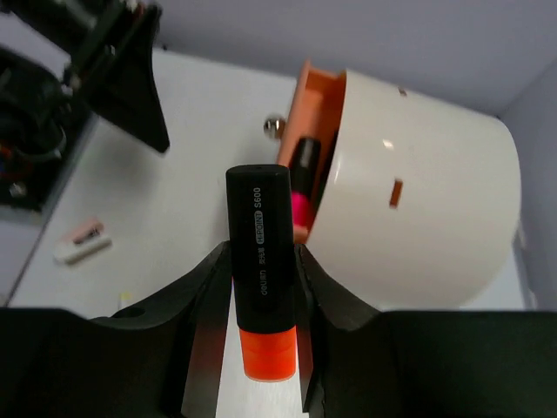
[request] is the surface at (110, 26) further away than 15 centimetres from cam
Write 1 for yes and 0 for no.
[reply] 1
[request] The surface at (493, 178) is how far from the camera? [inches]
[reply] ~11.0 inches
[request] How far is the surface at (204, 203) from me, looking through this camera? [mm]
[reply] ~512 millimetres
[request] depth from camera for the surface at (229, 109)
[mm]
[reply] ~602 millimetres
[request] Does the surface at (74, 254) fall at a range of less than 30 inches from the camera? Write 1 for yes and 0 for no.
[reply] 1
